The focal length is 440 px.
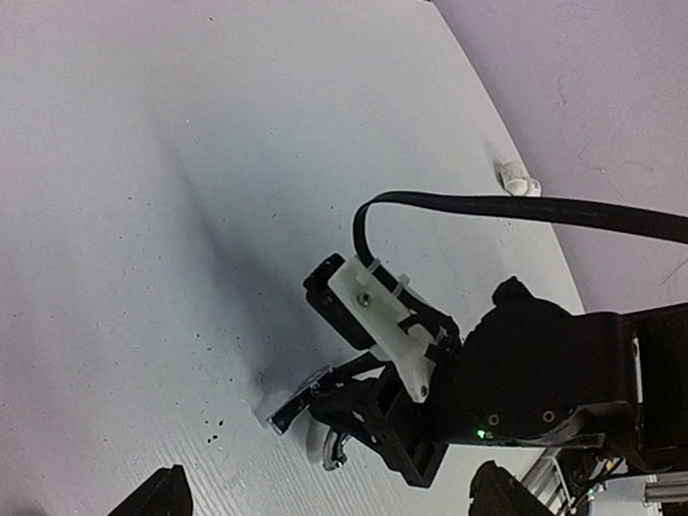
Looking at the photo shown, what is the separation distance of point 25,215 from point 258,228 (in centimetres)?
18.4

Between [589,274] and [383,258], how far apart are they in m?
0.442

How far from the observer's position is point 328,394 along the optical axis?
302 mm

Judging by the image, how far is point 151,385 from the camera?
0.889 feet

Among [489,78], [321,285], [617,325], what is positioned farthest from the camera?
[489,78]

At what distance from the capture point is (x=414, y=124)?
53.2 centimetres

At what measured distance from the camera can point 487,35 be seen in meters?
0.691

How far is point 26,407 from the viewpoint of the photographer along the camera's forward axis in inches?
8.55

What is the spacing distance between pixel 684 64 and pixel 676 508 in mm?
1232

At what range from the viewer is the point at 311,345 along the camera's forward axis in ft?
1.155

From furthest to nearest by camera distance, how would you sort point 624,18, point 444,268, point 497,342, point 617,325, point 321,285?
point 624,18 → point 444,268 → point 321,285 → point 497,342 → point 617,325

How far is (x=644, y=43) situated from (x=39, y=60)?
0.748m

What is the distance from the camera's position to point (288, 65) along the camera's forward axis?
1.444 feet

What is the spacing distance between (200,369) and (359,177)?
248mm

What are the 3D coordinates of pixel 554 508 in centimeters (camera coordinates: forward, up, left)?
(45.5, -31.5, -26.8)

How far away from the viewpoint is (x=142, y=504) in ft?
0.232

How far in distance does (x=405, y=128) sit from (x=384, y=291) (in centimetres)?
32.8

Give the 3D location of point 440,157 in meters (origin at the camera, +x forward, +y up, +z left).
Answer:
(0.538, 0.126, -0.121)

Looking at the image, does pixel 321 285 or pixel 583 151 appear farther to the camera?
pixel 583 151

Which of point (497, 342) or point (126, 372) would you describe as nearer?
point (497, 342)

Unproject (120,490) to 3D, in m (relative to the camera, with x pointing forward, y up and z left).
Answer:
(0.234, -0.150, 0.144)

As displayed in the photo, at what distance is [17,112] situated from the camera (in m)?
0.263

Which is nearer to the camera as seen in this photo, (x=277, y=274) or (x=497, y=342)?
(x=497, y=342)
